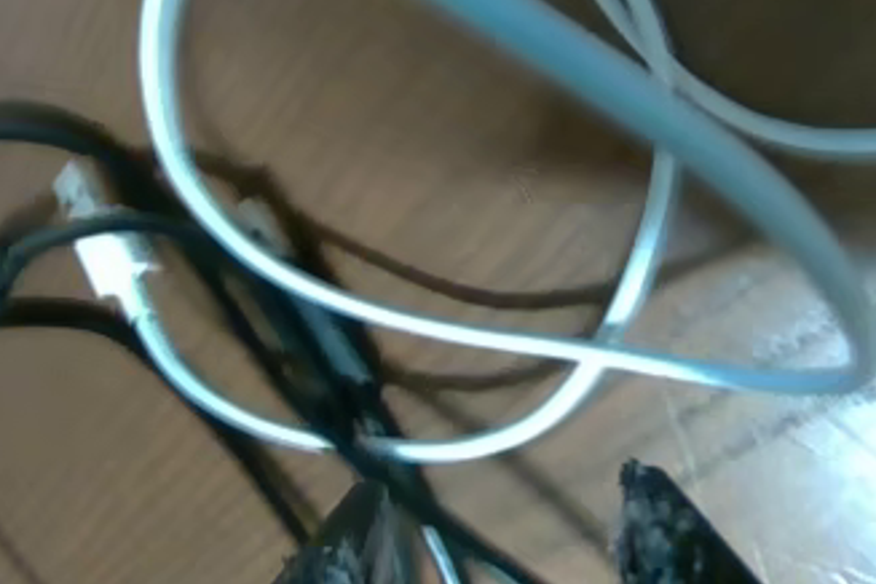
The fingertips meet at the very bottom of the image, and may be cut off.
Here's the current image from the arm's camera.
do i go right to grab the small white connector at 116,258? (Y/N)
N
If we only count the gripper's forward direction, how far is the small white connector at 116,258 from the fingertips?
8.8 cm
